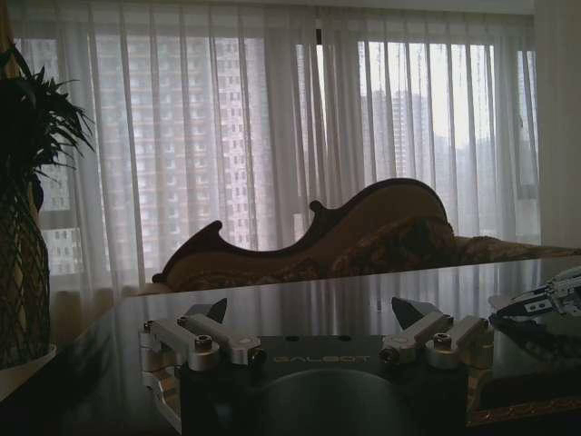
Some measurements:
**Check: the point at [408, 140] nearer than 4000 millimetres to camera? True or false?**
True

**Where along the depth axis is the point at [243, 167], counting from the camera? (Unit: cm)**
248 centimetres

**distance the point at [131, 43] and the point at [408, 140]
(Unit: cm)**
206 centimetres

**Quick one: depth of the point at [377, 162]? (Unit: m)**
2.68 metres

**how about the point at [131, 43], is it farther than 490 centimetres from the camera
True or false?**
False

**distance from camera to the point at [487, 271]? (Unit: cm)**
70 centimetres

